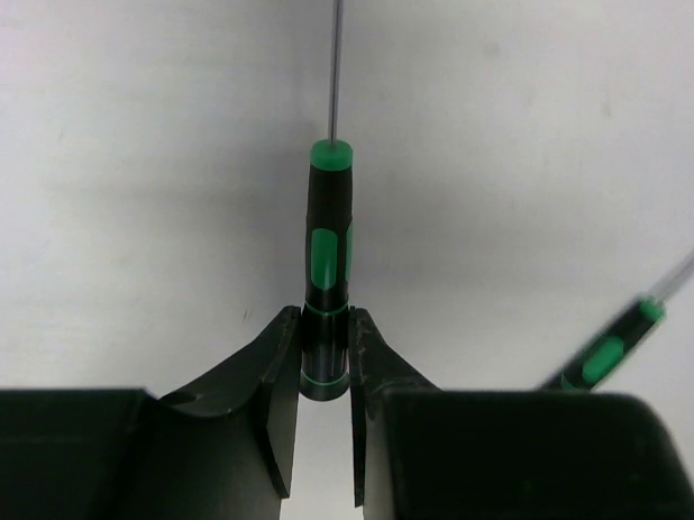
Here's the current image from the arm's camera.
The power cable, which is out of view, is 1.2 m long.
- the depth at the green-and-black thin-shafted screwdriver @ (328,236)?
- approximately 4.7 inches
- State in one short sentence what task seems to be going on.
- The gripper seems to be picking up or holding a screwdriver.
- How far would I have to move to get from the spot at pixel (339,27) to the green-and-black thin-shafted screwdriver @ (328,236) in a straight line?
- approximately 2.1 inches
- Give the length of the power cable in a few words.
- 1.2 m
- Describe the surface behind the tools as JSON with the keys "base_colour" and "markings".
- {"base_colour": "light grey", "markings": "faint smudges and small scuffs"}
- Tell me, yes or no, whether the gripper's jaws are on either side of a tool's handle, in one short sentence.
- Yes, the jaws are on either side of a tool's handle.
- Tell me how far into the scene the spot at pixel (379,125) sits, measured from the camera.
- approximately 5.0 inches
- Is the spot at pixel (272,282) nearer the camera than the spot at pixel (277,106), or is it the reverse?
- the spot at pixel (277,106)
